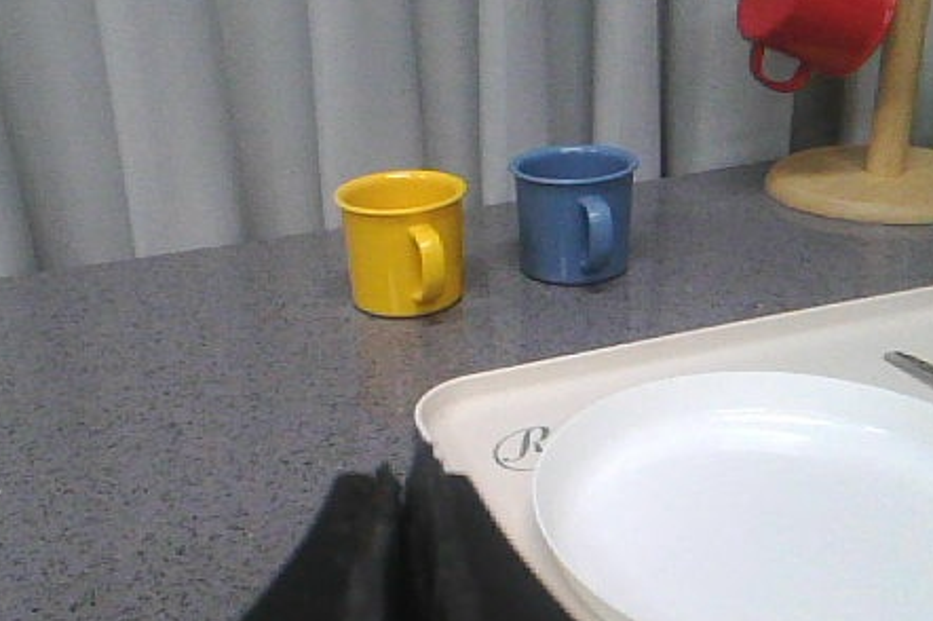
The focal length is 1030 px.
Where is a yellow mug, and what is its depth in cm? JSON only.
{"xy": [402, 216], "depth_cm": 57.6}
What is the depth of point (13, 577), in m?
0.405
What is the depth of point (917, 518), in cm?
39.0
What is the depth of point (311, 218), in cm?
77.9
